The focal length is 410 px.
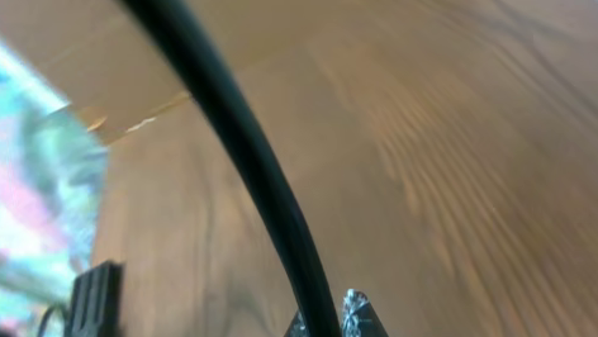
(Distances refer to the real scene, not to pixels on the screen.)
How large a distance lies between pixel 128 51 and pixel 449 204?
0.640m

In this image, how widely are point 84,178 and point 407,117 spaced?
74.4 centimetres

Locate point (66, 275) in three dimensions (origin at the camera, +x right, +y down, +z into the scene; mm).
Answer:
(-611, 284, 1108)

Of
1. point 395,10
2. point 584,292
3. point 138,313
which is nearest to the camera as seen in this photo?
point 584,292

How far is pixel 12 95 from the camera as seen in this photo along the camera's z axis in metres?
0.799

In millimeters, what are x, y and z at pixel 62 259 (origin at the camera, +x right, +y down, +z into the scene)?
(-599, 232, 1071)

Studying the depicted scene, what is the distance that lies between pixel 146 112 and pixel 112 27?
17.3cm

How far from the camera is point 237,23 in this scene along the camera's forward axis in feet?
2.569

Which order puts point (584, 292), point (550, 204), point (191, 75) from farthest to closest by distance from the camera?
point (550, 204) → point (584, 292) → point (191, 75)

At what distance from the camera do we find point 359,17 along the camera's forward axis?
752 millimetres

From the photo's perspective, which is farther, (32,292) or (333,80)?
(32,292)

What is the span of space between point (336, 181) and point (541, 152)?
0.751 ft

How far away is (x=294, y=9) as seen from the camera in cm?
78.8

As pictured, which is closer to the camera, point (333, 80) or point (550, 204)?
point (550, 204)

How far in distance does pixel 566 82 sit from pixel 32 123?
2.981 feet

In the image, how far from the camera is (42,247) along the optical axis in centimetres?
104.0

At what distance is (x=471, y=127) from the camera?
466 millimetres

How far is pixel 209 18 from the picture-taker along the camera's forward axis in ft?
2.524

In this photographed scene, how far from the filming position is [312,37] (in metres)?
0.781

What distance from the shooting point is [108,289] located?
1.792 ft

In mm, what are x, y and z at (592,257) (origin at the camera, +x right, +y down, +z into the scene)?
(242, 73, 317)

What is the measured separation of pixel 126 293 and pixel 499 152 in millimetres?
495

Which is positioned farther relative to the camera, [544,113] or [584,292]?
[544,113]
